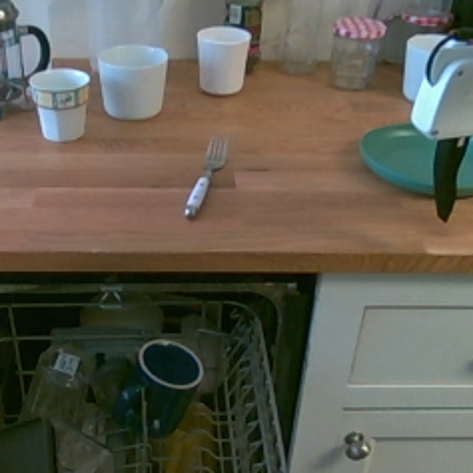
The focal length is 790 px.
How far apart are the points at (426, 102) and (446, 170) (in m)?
0.08
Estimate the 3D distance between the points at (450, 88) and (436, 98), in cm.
1.4
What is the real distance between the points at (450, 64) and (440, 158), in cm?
10.8
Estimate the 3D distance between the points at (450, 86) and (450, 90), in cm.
0.4
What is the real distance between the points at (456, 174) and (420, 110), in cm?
8.4
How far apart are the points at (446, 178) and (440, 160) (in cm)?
1.9
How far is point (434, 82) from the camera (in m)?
0.71
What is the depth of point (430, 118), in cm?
71.9
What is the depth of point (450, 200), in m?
0.79
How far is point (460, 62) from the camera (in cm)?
69.3
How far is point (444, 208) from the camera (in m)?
0.80
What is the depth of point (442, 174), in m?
0.78
